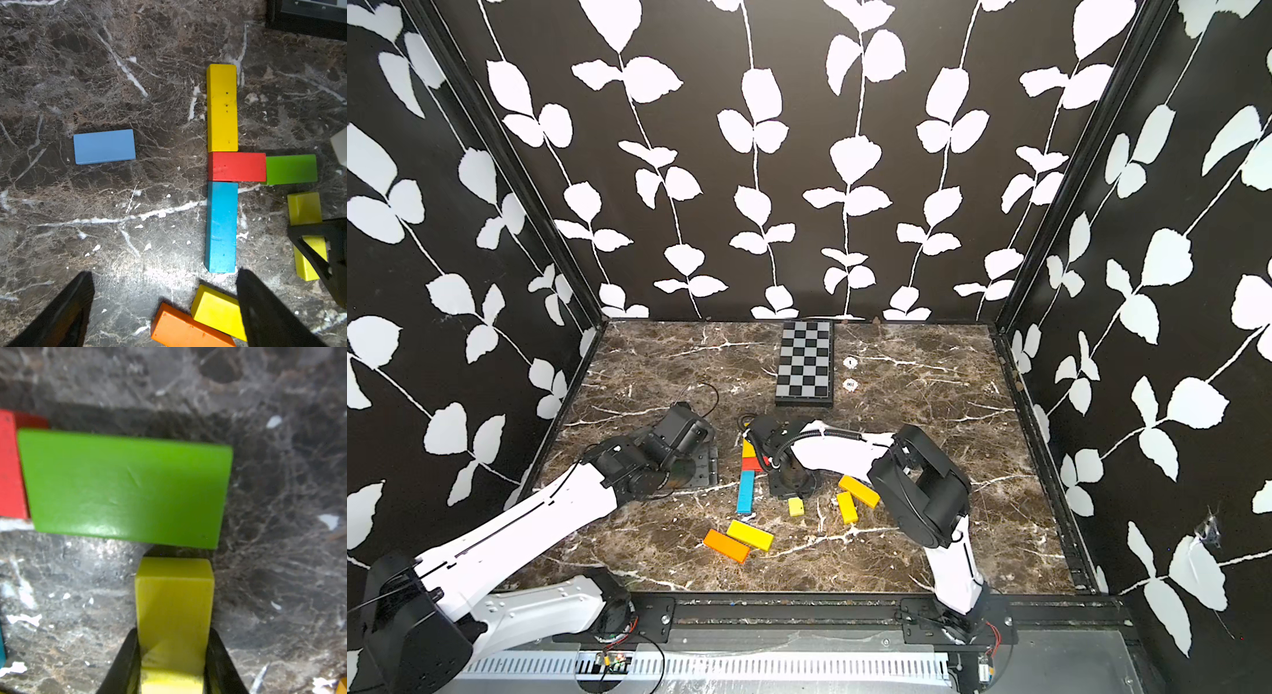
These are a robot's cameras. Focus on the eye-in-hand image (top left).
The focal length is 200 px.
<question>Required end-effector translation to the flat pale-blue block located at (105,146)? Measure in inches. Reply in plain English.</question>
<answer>The hand-frame displacement from the fingertips to the flat pale-blue block located at (105,146) is 2 inches to the left, 1 inch up and 5 inches forward.</answer>
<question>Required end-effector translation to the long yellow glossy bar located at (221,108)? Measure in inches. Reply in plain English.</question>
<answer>The hand-frame displacement from the fingertips to the long yellow glossy bar located at (221,108) is 3 inches to the right, 2 inches up and 6 inches forward.</answer>
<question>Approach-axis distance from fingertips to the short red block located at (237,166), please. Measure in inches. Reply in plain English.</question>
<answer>The forward offset of the short red block located at (237,166) from the gripper's fingertips along the approach axis is 5 inches.</answer>
